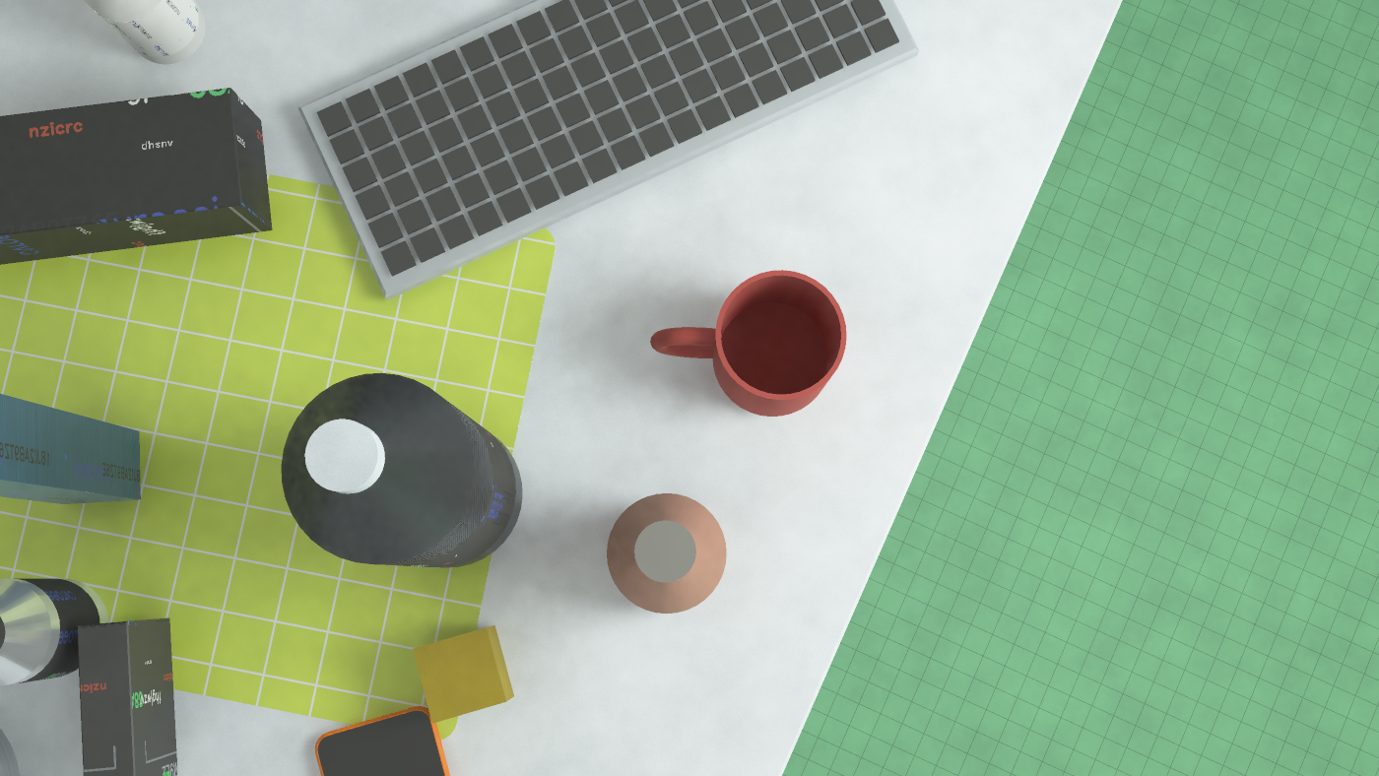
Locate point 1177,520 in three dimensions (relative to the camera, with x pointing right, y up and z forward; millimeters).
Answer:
(496, -135, 1668)

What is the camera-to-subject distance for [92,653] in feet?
2.94

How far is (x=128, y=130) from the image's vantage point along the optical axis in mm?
937

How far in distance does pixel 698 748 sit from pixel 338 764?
0.691 feet

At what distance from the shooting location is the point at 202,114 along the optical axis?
0.94m

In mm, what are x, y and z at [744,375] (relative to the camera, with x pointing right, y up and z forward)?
(33, 7, 988)

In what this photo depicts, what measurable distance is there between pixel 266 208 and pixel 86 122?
113 mm

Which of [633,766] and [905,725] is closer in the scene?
[633,766]

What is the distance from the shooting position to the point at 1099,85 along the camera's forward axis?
1720 mm

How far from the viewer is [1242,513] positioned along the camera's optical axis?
1669 millimetres

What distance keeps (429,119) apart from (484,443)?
260mm

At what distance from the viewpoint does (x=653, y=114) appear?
0.99 m

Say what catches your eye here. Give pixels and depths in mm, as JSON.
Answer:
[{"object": "bottle", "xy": [398, 476], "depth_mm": 705}, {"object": "mug", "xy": [768, 342], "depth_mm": 991}]

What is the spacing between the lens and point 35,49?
101.4 cm

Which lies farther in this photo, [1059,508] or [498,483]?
[1059,508]

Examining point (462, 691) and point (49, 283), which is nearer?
point (462, 691)

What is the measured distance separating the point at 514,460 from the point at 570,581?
8.0cm

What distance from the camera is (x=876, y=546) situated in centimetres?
98.1
